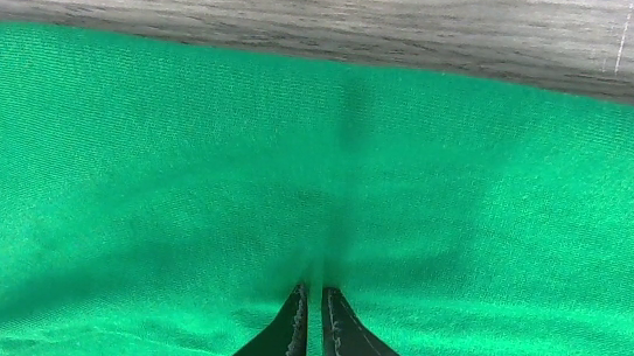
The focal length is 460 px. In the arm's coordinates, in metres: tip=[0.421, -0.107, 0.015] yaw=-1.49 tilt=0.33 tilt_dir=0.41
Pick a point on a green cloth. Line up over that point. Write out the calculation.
Green cloth: pixel (152, 187)
Where the gripper would land: (317, 295)
Gap right in the picture: about -0.048 m
Gap up in the picture: about 0.036 m
Picture right, in the arm's axes = (cos(yaw), sin(yaw)) = (cos(-1.49), sin(-1.49)) = (0.081, -0.997)
Picture up, in the arm's axes = (-sin(yaw), cos(yaw)) = (0.997, 0.081)
Move = gap right * picture right + gap up * picture up = -0.048 * (0.081, -0.997) + 0.036 * (0.997, 0.081) = (0.032, 0.051) m
Target = tip + move = (0.421, -0.107) + (0.032, 0.051) = (0.453, -0.056) m
Distance to move = sqrt(0.032^2 + 0.051^2) = 0.060 m
Lined up before moving (within 0.02 m)? 0.060 >= 0.02, so no
